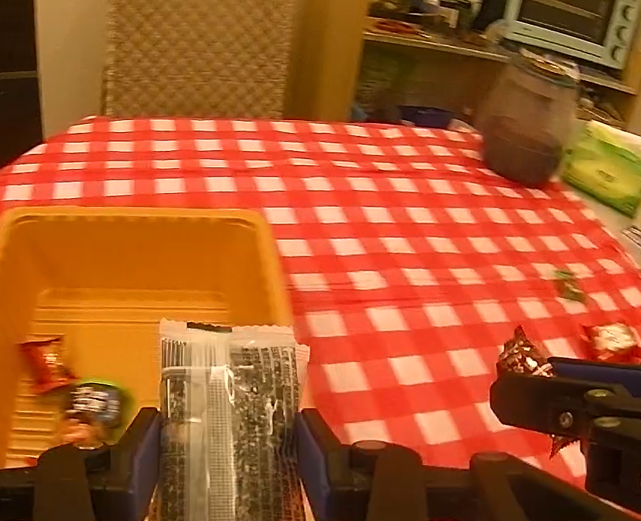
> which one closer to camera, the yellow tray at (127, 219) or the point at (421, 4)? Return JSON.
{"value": "yellow tray at (127, 219)"}
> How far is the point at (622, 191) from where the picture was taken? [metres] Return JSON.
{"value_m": 0.775}
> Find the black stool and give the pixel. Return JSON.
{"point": null}
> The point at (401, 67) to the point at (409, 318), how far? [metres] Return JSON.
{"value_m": 1.296}
